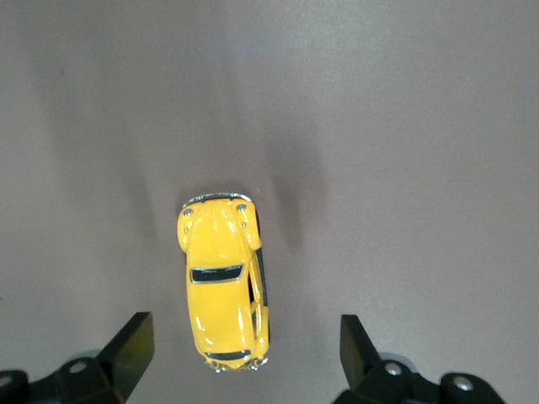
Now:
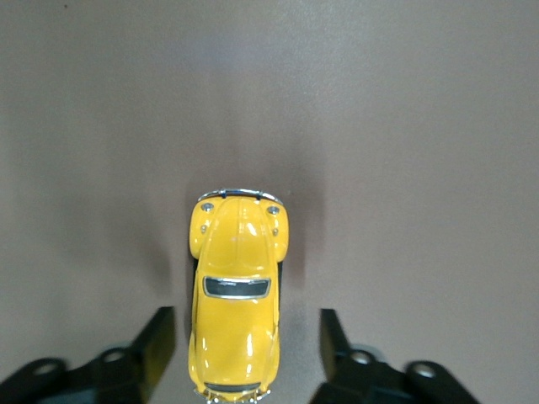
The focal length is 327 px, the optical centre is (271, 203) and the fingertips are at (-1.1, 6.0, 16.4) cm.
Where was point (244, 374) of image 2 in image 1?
[238, 343]
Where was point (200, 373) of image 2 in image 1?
[201, 345]
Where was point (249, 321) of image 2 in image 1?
[230, 300]
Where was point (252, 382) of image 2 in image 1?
[242, 350]
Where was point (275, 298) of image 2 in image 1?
[252, 279]
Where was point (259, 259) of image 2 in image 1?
[233, 249]
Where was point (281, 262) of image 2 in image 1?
[259, 249]
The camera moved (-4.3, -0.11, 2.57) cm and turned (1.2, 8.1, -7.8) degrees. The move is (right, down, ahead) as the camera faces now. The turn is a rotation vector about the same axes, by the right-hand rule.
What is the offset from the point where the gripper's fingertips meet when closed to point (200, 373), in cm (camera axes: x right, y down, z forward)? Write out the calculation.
Same point in image 1: (201, 345)
Lens distortion: small
Corrected for the turn = (201, 345) rotated by (-1.2, -8.1, 7.8) degrees = (129, 345)
Shift in x = 129 - 200 = -71 px
Pixels from centre = 129 - 271 = -142 px
Depth = (focal length · move right - pixels from centre · move ahead) / shift = (327 · (-4.3) - (-142) · 2.57) / (-71) = (-1406.1 - (-364.94)) / (-71) = -1041.16 / (-71) = 14.7 cm
Right of the camera = (x - centre x) · depth / focal length = (200 - 271) · 14.7 / 327 = -3.2 cm
Down from the camera = (y - centre y) · depth / focal length = (373 - 203) · 14.7 / 327 = 7.6 cm
From the fingertips = (right, down, depth) - fingertips = (-3.2, 7.6, 14.7) - (-1.1, 6.0, 16.4) = (-2.1, 1.6, -1.7) cm
Between the fingers? maybe
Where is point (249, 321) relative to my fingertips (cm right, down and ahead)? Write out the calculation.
Same point in image 1: (230, 300)
Lens distortion: small
Corrected for the turn = (230, 300) rotated by (-1.2, -8.1, 7.8) degrees = (168, 301)
Shift in x = 168 - 249 = -81 px
Pixels from centre = 168 - 271 = -103 px
Depth = (focal length · move right - pixels from centre · move ahead) / shift = (327 · (-4.3) - (-103) · 2.57) / (-81) = (-1406.1 - (-264.71)) / (-81) = -1141.39 / (-81) = 14.1 cm
Right of the camera = (x - centre x) · depth / focal length = (249 - 271) · 14.1 / 327 = -0.9 cm
Down from the camera = (y - centre y) · depth / focal length = (321 - 203) · 14.1 / 327 = 5.1 cm
From the fingertips = (right, down, depth) - fingertips = (-0.9, 5.1, 14.1) - (-1.1, 6.0, 16.4) = (0.2, -0.9, -2.3) cm
Between the fingers? maybe
